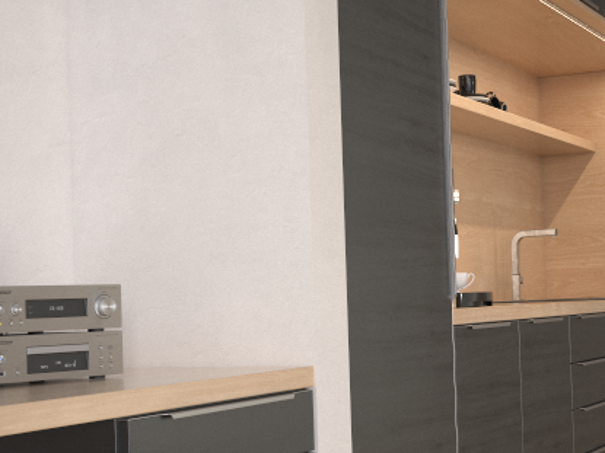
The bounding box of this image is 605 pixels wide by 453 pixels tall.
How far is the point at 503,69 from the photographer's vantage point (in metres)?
5.48

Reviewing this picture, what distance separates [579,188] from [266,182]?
3374mm

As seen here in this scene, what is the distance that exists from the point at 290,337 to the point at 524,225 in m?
3.14

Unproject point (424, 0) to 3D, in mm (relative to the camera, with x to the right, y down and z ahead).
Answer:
(307, -564, 3230)

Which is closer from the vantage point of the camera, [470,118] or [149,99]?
[149,99]

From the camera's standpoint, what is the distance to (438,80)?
3.28 metres

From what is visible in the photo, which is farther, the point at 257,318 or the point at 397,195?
the point at 397,195

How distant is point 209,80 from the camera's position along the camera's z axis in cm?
276

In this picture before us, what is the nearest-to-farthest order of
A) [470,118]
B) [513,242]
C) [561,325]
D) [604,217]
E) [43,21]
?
[43,21]
[561,325]
[470,118]
[513,242]
[604,217]

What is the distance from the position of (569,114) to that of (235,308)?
346 cm

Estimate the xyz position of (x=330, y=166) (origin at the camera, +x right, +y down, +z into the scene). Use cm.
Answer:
(6, -13, 272)

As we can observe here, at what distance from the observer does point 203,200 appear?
2.76 m

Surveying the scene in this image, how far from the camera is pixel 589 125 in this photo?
578 cm

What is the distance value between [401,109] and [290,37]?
1.59 ft

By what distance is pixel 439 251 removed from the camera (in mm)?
3227

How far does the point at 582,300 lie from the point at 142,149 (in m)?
2.35

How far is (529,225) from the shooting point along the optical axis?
5.68 meters

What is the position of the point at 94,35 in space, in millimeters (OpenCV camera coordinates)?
(-456, -420, 2914)

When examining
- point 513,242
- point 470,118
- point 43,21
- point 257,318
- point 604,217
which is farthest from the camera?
point 604,217

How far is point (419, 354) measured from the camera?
3.08 meters

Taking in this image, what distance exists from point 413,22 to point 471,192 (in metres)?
1.99

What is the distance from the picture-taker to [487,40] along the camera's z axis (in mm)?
5014

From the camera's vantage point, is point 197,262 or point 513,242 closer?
point 197,262
